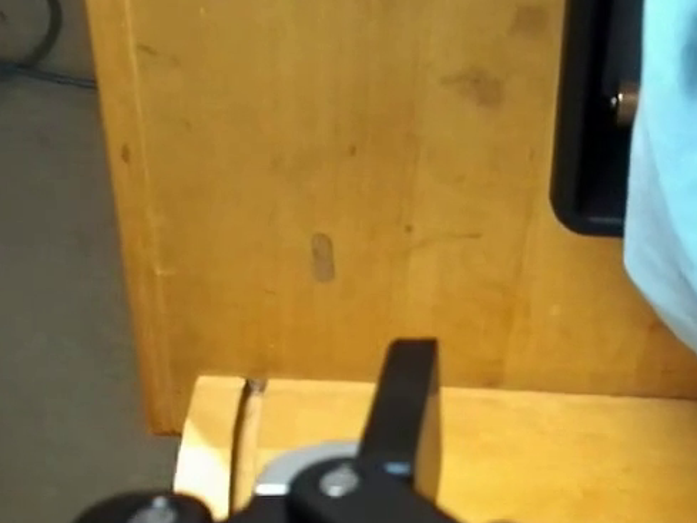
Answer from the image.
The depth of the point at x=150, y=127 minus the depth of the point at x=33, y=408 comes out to -123.0 cm.
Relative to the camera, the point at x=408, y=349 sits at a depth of 15.2 cm.
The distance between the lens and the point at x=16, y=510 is 171.0 cm.
